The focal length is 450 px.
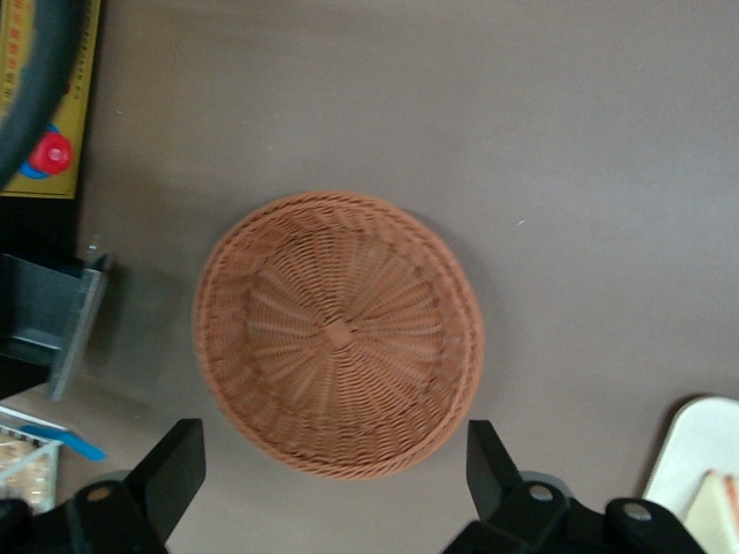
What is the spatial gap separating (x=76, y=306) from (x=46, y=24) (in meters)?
0.385

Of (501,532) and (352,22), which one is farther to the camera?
(352,22)

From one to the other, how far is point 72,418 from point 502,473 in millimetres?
655

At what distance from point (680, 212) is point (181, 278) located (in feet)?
1.697

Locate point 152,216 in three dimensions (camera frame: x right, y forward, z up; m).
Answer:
(-0.251, 0.510, 0.076)

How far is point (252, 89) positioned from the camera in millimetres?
462

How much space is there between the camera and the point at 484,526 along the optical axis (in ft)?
0.283

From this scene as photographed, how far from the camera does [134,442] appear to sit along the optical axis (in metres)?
0.577

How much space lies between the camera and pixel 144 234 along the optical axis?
51.7cm

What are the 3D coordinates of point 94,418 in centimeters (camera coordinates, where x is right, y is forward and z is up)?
(-36.5, 58.2, -17.7)

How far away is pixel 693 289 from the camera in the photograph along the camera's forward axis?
16.27 inches

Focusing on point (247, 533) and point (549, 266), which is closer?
point (549, 266)

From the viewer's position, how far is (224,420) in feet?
1.779

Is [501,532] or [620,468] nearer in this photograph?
[501,532]

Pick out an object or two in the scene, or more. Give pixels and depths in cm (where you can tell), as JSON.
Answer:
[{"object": "sandwich", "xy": [722, 509]}, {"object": "tray", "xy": [699, 433], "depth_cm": 43.0}, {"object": "empty basket", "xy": [337, 332], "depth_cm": 47.3}]

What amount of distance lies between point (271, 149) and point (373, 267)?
0.164 meters

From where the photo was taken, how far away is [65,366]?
45.3 centimetres

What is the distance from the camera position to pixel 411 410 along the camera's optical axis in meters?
0.472
